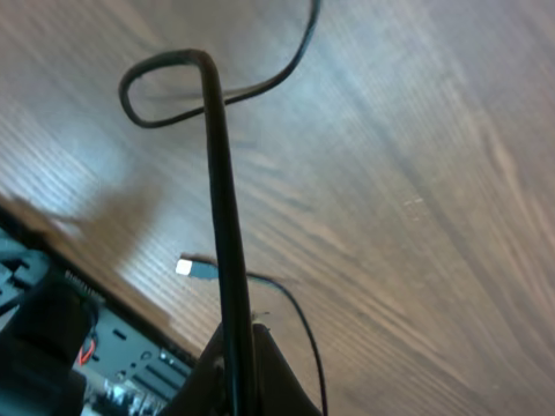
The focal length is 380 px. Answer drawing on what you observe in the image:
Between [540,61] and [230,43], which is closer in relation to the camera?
[230,43]

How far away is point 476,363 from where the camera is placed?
1.483 ft

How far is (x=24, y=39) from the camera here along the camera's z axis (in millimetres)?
263

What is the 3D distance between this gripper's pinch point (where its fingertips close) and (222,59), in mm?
245

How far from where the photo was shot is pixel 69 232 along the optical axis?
1.072ft

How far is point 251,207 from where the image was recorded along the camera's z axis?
1.111 feet

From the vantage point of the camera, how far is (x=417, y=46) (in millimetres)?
302

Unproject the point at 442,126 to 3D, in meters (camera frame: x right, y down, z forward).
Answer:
(0.139, -0.069, 0.330)

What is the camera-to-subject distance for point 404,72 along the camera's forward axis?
1.012ft

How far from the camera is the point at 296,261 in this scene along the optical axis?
368 mm

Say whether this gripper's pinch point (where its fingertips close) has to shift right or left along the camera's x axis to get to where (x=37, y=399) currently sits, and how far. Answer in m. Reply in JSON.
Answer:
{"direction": "left", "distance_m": 0.136}

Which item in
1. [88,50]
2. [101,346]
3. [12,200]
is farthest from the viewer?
[101,346]

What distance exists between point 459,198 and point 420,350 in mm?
185

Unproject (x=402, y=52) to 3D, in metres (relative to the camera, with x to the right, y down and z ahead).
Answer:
(0.097, -0.122, 0.302)

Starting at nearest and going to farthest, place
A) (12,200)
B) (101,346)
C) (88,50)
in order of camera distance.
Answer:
(88,50) < (12,200) < (101,346)

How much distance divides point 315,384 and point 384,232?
20.3 cm

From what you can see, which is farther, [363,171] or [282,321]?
[282,321]

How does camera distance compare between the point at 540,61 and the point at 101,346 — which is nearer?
the point at 540,61

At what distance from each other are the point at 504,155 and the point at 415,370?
0.26m

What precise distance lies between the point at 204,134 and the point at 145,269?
0.14 m

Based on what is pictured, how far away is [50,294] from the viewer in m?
0.30

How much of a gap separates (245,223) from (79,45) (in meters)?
0.20

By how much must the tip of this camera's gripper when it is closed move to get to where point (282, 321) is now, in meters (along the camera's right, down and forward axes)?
(0.013, 0.085, 0.301)

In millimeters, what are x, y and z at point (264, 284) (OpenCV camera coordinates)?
(-14, 76, 374)

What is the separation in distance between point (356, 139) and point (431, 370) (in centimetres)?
29.8

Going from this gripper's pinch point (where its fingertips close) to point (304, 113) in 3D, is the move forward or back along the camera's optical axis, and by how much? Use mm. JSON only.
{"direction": "forward", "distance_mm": 216}

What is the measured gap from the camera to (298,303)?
0.39 metres
